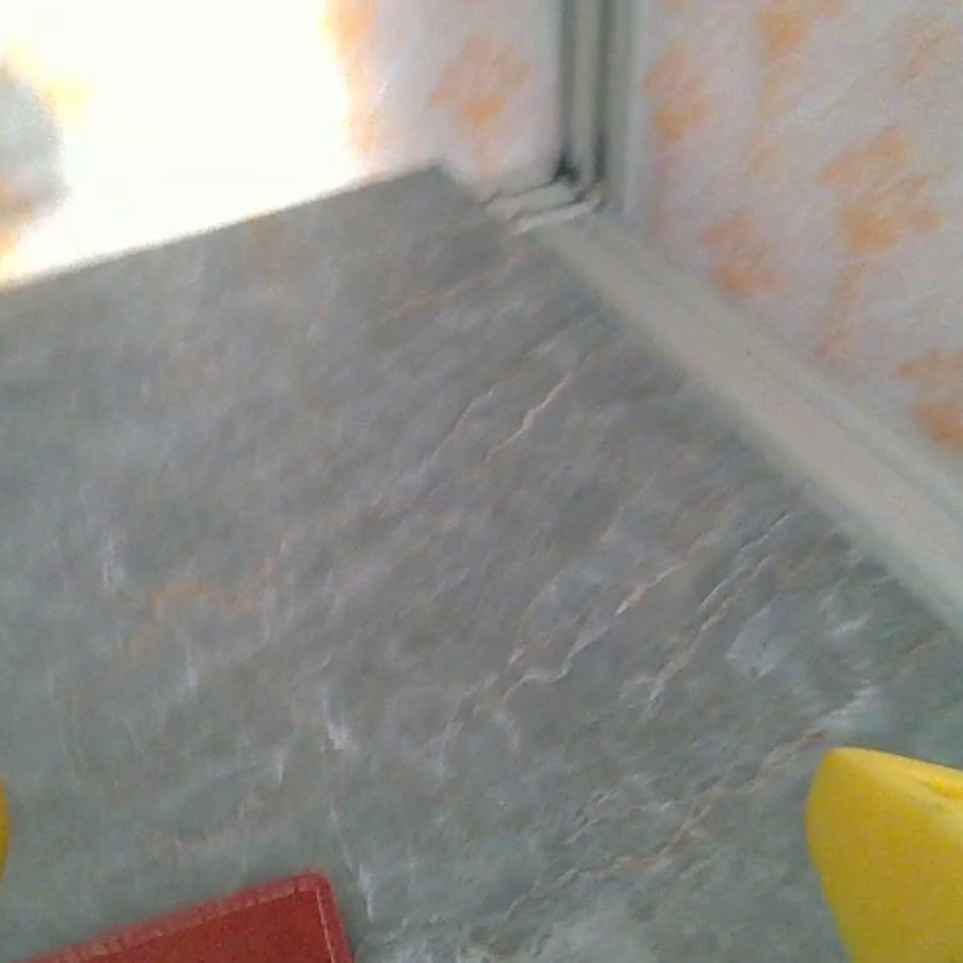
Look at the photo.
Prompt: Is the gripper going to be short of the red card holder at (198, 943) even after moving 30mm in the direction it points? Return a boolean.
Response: True

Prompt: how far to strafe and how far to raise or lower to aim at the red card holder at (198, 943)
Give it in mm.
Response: Left by 45mm, then down by 95mm.

